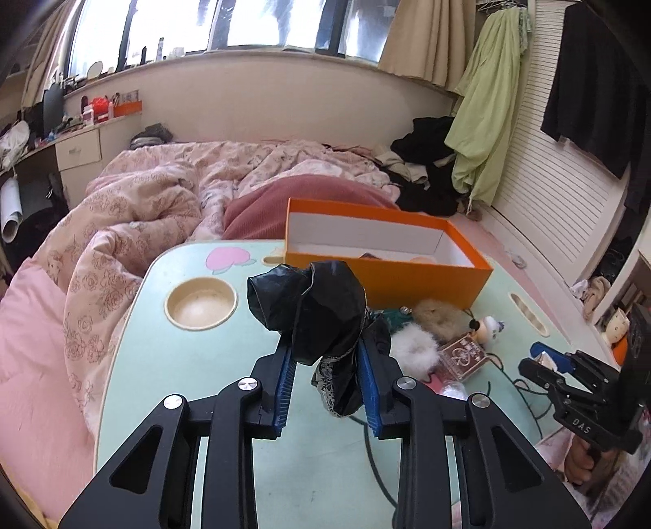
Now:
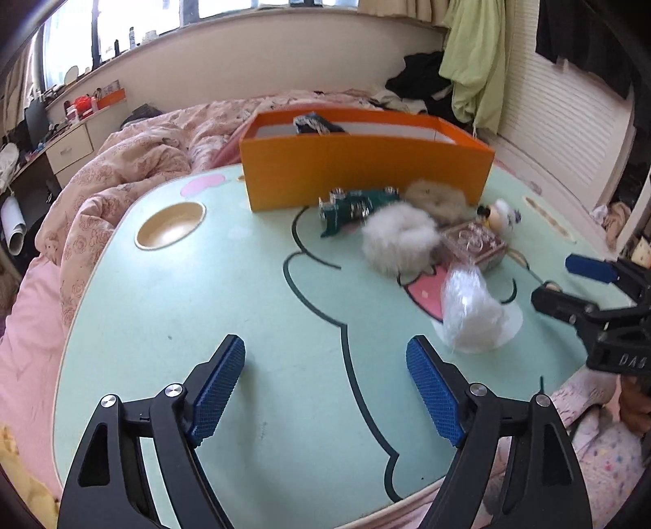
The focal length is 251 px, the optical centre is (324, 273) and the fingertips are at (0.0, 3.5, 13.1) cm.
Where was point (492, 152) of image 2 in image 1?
[490, 269]
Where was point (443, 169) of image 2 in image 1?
[447, 288]
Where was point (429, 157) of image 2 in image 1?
[438, 278]
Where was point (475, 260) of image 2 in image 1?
[462, 374]
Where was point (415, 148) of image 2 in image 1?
[429, 271]
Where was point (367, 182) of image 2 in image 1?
[385, 295]
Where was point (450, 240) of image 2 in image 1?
[446, 358]
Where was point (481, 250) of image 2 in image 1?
[468, 364]
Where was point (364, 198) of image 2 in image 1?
[384, 316]
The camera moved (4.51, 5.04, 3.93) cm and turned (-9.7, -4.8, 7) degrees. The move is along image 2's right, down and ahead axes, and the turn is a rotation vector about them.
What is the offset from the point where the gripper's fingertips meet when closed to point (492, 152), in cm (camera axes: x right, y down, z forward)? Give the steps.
In image 1: (490, 269)
Lens distortion: too large to triangulate
Depth by eye ≈ 18.4 cm
Right of the camera ≈ 16.5 cm
Down from the camera ≈ -11.8 cm
From the fingertips = (right, down, depth) - fingertips = (16.5, -11.8, 18.4) - (0.0, 3.5, 13.1) = (16.5, -15.3, 5.3) cm
Is that point where the fingertips would close? no
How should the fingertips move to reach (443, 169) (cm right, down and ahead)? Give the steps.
In image 1: (447, 288)
Lens distortion: too large to triangulate
Depth by eye ≈ 19.7 cm
Right of the camera ≈ 10.9 cm
Down from the camera ≈ -9.4 cm
From the fingertips = (right, down, depth) - fingertips = (10.9, -9.4, 19.7) - (0.0, 3.5, 13.1) = (10.9, -12.9, 6.6) cm
Is that point where the fingertips would close? no
